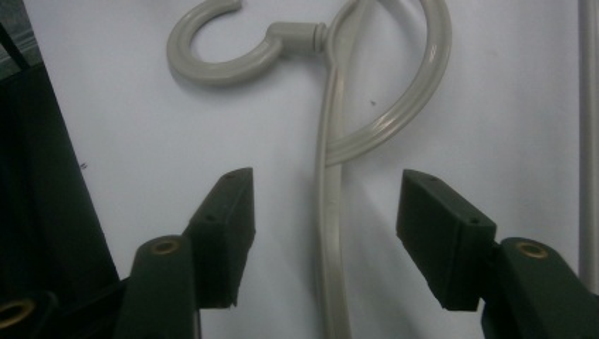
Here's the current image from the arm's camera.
distance camera the point at (479,252)
A. 6.8 centimeters
B. 22.2 centimeters
C. 15.0 centimeters
D. 10.1 centimeters
A.
How far into the scene is the point at (558,280), counting from the camera?
A. 1.0 centimeters
B. 5.6 centimeters
C. 3.1 centimeters
D. 1.7 centimeters
B.
what depth is the point at (424,40) at
A. 15.4 centimeters
B. 32.6 centimeters
A.
Which of these two is further from the camera: the point at (41,175), the point at (226,20)?
A. the point at (41,175)
B. the point at (226,20)
A.
Quick check: how far is the point at (184,26) from the point at (226,20)?
A. 2.3 centimeters
B. 1.1 centimeters
A.
Find the distance between the point at (503,17) and the camera.
A. 4.0 centimeters
B. 7.9 centimeters
C. 2.0 centimeters
D. 15.7 centimeters
D.
If I drew a straight line from the point at (479,252) to the point at (41,175), how long would it be?
A. 49.2 centimeters
B. 25.9 centimeters
C. 93.6 centimeters
B.
